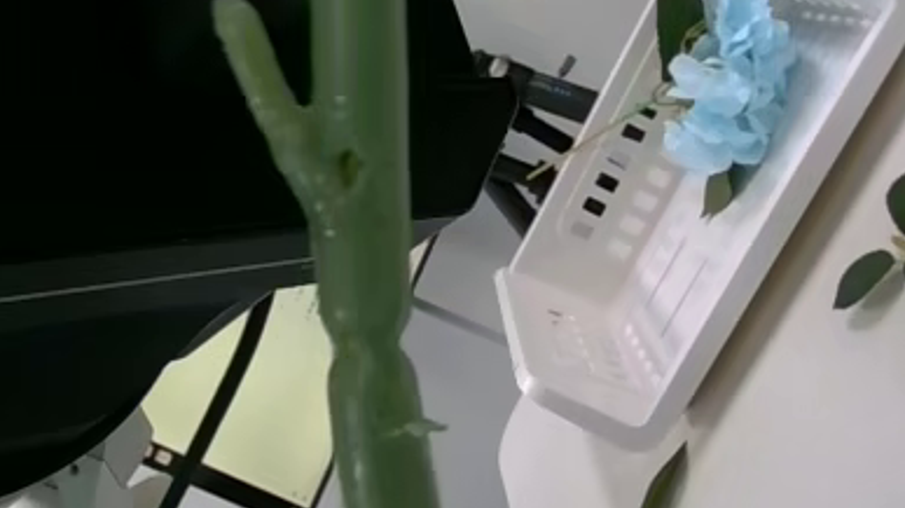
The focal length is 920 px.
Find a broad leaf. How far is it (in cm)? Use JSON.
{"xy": [859, 279], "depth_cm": 51.4}
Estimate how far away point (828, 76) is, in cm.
66.1
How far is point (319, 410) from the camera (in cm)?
199.5
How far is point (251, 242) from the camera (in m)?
0.099
